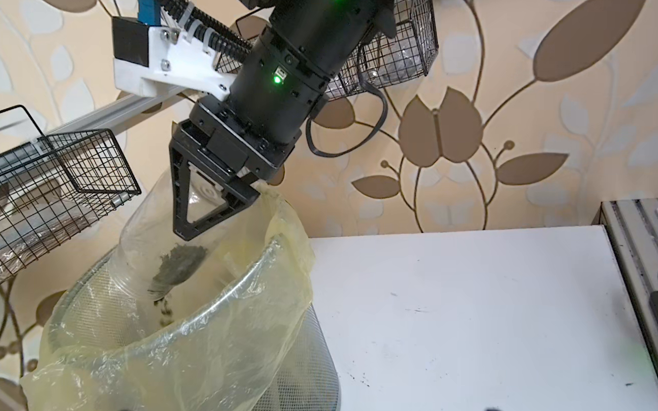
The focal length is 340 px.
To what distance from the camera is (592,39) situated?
0.530 m

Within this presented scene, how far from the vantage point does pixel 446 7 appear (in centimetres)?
57.2

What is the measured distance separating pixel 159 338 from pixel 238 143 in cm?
14.7

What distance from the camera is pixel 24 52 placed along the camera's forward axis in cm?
49.6

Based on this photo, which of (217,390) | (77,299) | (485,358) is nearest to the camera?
(217,390)

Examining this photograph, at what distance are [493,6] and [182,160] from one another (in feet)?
1.731

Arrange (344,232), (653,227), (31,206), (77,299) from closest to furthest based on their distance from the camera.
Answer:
(77,299) → (31,206) → (653,227) → (344,232)

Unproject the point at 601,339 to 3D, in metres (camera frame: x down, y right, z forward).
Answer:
(0.155, 0.333, 0.425)

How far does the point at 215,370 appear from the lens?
0.257m

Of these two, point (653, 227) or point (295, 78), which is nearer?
point (295, 78)

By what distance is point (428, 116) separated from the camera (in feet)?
2.186

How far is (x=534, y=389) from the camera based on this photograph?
39.9 centimetres

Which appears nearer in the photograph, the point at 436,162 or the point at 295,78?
the point at 295,78

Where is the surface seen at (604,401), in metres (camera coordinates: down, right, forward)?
(0.199, 0.296, 0.369)

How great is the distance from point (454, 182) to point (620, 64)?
284 mm

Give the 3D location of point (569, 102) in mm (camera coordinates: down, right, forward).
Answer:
(-149, 378, 576)

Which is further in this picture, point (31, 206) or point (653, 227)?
point (653, 227)

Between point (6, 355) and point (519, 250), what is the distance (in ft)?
2.602

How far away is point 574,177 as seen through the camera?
62.6cm

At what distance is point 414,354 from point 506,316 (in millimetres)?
141

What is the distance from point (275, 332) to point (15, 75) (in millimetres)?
530

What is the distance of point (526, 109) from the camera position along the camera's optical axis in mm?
603

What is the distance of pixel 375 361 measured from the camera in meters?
0.492
